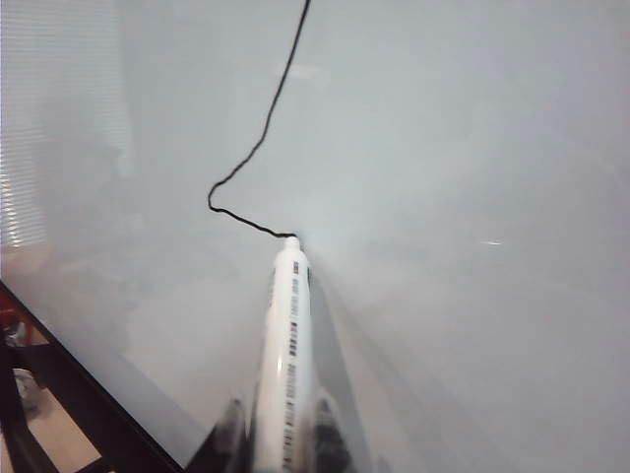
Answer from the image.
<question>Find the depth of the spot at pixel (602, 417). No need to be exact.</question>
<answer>13 cm</answer>
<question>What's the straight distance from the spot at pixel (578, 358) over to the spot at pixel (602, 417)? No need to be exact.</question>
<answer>2 cm</answer>
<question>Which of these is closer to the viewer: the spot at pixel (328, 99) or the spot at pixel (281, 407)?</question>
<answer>The spot at pixel (281, 407)</answer>
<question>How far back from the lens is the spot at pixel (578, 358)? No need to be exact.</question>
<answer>13 cm</answer>
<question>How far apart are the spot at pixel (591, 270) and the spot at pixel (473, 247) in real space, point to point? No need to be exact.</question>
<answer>3 cm</answer>
